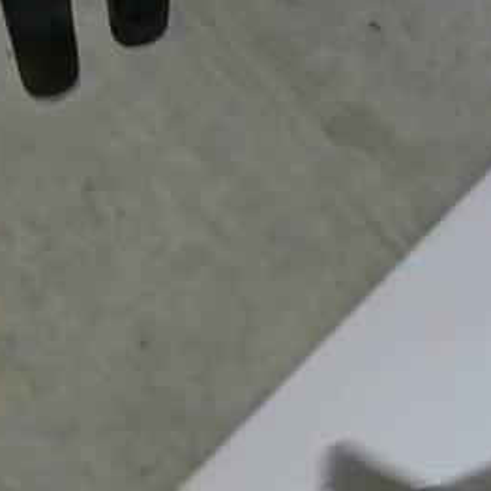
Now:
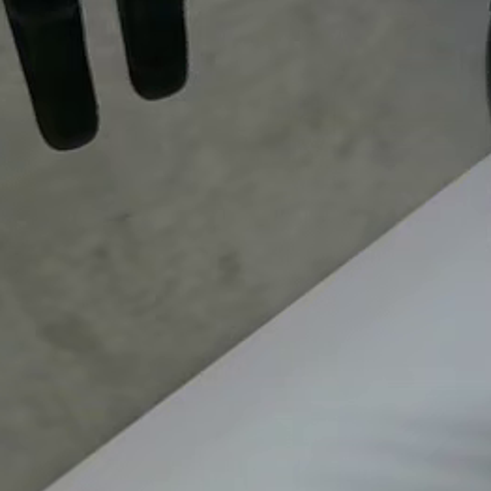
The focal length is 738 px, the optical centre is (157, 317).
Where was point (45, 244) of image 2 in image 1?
[313, 30]
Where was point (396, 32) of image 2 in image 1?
out of view
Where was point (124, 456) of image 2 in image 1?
[454, 247]
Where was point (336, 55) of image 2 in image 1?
out of view
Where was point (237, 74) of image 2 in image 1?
out of view
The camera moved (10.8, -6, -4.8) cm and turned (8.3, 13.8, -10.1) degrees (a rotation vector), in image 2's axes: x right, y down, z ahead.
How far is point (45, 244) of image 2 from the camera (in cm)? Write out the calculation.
Same point in image 1: (313, 30)
Lens distortion: small
Without the rotation = (313, 30) rotated by (-8.3, -13.8, 10.1) degrees = (166, 167)
Parallax in x = 166 - 45 = 121 px
Pixels from centre = 166 - 157 = 9 px
Depth = (focal length * move right - pixels from centre * move ahead) / parallax = (738 * 10.8 - 9 * (-4.8)) / 121 = (7970.4 - (-43.2)) / 121 = 8013.6 / 121 = 66.2 cm
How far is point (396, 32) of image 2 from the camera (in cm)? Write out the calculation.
Same point in image 1: out of view, so can't triangulate
Depth by eye ≈ 85.8 cm
